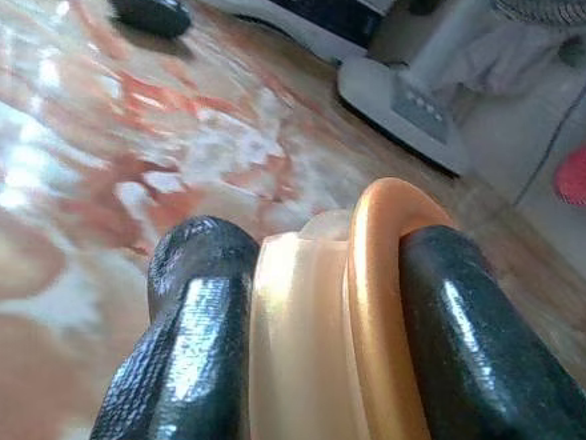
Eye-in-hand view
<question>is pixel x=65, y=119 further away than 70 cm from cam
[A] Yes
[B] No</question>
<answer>B</answer>
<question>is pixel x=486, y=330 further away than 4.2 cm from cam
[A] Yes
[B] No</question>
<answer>A</answer>
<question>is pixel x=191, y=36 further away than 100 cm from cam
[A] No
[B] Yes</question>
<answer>A</answer>
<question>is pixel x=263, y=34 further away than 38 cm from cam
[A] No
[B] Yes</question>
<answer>B</answer>
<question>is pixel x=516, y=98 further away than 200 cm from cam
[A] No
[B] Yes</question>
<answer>A</answer>
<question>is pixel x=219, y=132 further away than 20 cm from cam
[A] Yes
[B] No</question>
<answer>A</answer>
